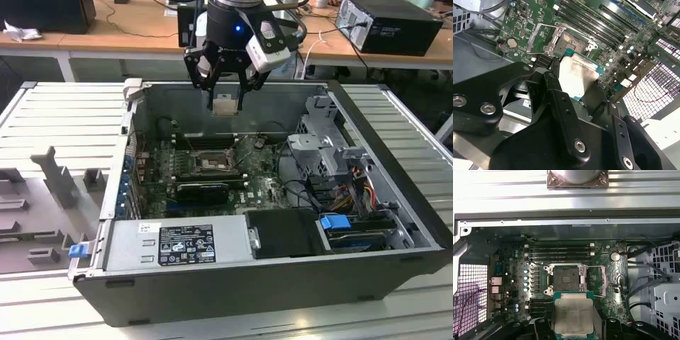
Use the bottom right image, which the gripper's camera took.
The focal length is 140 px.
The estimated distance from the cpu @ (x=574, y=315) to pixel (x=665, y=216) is 170 mm.
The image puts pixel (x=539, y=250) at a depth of 329 mm.
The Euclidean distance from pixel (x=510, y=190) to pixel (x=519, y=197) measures 29 mm.
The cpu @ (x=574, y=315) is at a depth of 157 mm.
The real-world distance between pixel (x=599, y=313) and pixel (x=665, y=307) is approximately 178 mm.
